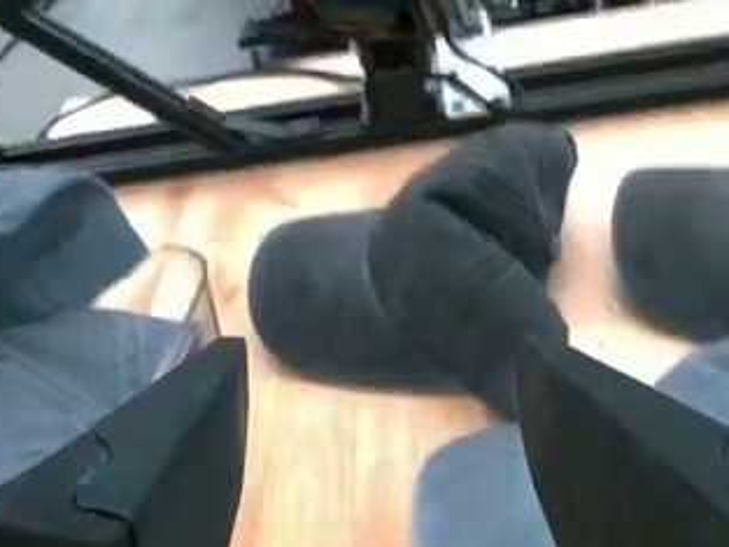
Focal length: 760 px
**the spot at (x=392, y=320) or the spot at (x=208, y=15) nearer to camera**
When the spot at (x=392, y=320) and the spot at (x=208, y=15) are compared by distance to the camera, the closer is the spot at (x=392, y=320).

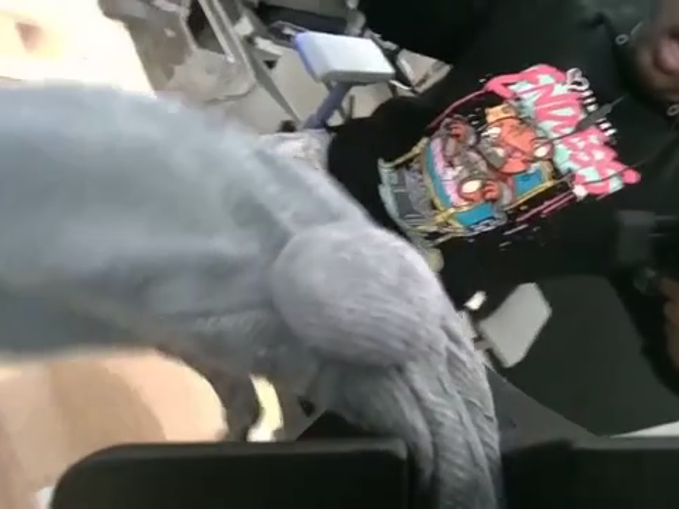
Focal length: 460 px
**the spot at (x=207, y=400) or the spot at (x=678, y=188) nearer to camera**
When the spot at (x=207, y=400) and the spot at (x=678, y=188) are compared by distance to the camera, the closer is the spot at (x=207, y=400).

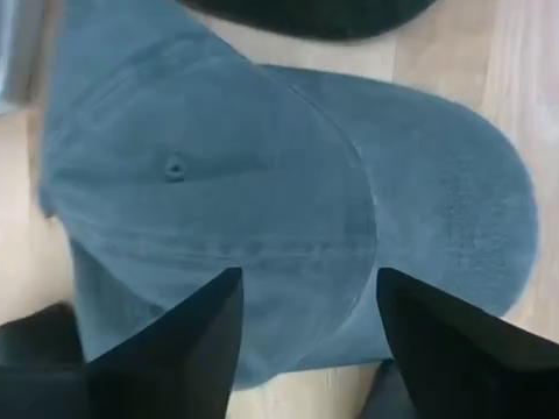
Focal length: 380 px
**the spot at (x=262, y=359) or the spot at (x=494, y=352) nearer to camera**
When the spot at (x=262, y=359) and the spot at (x=494, y=352) are compared by distance to the camera, the closer is the spot at (x=494, y=352).

